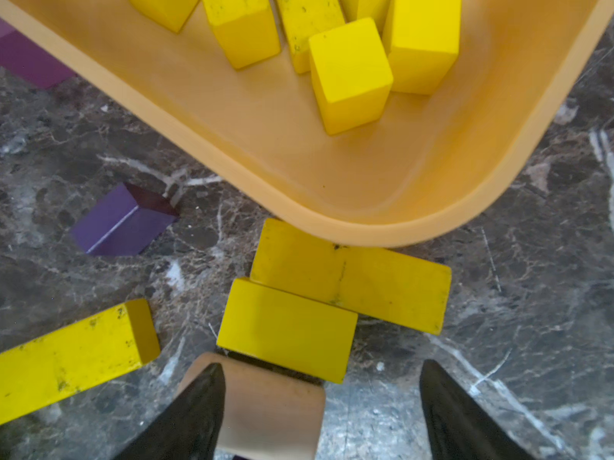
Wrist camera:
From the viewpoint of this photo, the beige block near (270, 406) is eleven centimetres away.
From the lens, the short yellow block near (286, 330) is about twelve centimetres away.
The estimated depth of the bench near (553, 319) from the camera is twelve centimetres.
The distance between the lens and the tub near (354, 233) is seven centimetres.
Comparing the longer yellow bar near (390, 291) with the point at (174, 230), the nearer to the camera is the longer yellow bar near (390, 291).
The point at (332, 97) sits eleven centimetres from the camera.
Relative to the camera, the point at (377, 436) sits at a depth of thirteen centimetres.
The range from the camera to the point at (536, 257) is thirteen centimetres.
